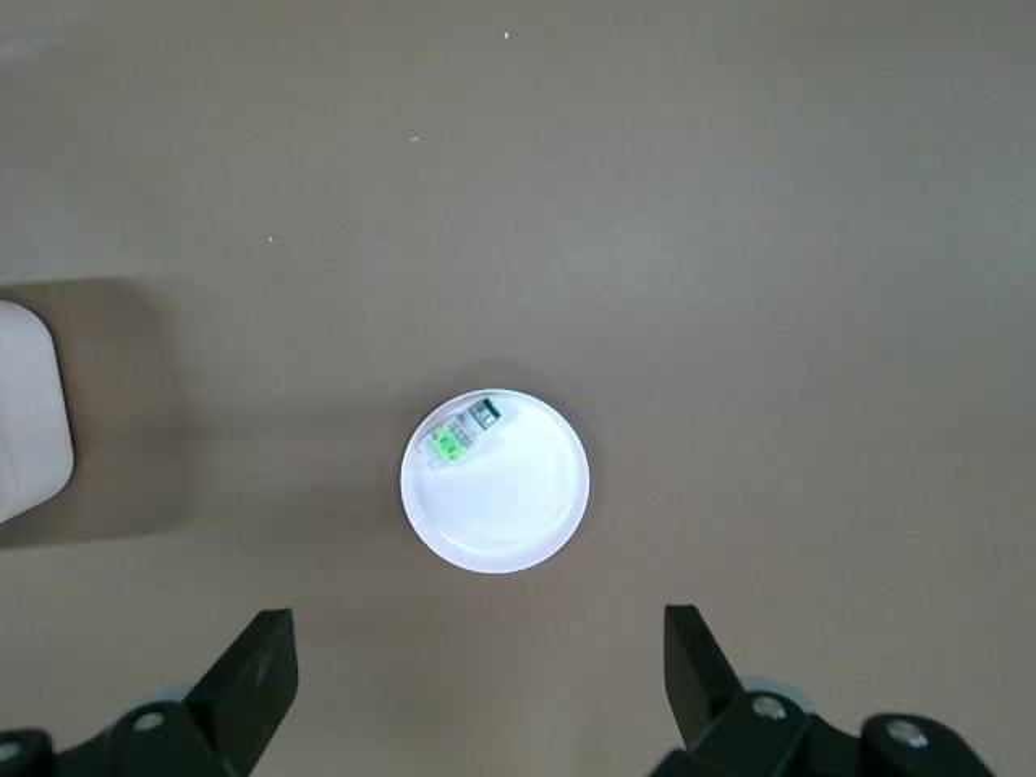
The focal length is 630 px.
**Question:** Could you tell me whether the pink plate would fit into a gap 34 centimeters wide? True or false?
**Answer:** true

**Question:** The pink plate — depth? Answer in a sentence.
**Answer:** The depth of the pink plate is 62.8 centimeters.

